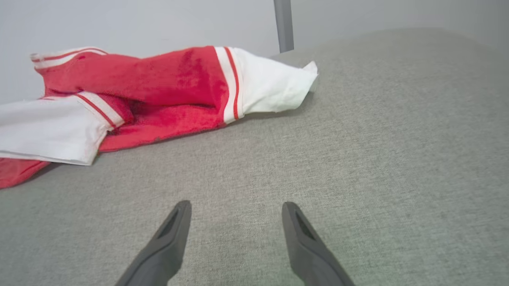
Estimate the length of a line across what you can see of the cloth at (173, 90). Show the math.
Physical span ≈ 8.0 cm
Edges: (173, 51), (174, 136)
Span in pixels = √((174 - 173)² + (136 - 51)²) = 85 px
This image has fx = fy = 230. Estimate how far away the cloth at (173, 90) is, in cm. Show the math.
Depth = focal length · physical span / span in pixels = 230 · 8.0 / 85 = 21.6 cm
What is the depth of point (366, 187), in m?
0.16
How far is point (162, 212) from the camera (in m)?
0.18
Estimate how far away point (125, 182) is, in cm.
21.2
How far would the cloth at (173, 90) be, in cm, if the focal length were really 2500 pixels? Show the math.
Depth = focal length · physical span / span in pixels = 2500 · 8.0 / 85 = 235.3 cm
